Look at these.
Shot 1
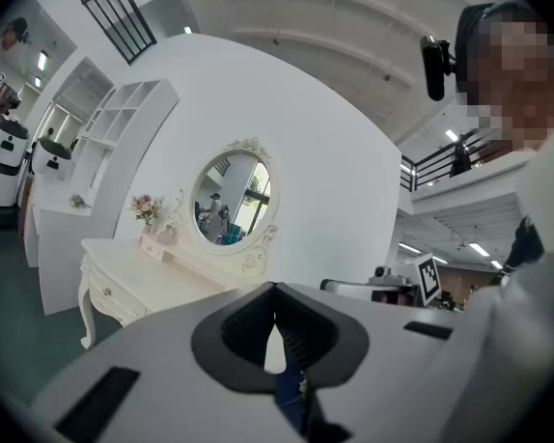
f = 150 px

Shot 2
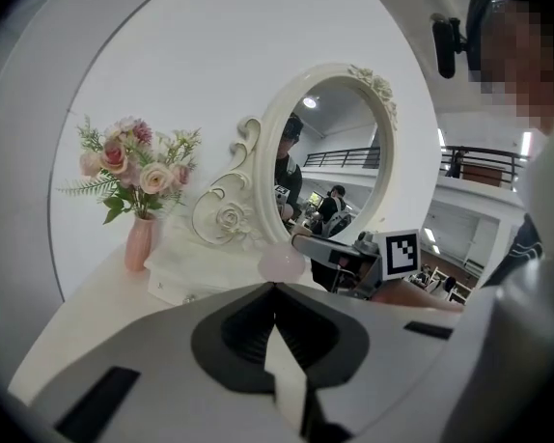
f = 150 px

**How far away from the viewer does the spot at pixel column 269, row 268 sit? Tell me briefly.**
Roughly 244 mm from the viewpoint.

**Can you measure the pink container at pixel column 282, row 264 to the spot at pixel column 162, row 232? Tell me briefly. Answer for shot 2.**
Approximately 276 mm.

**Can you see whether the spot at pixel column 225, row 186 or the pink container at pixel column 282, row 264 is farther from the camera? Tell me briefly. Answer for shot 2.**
It would be the spot at pixel column 225, row 186.

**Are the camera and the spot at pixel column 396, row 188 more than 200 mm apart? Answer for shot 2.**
Yep.

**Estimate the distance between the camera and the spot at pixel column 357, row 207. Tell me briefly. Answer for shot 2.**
Estimated at 515 mm.

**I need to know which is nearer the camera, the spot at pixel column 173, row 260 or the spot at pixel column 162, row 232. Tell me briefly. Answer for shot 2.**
The spot at pixel column 173, row 260 sits closer.

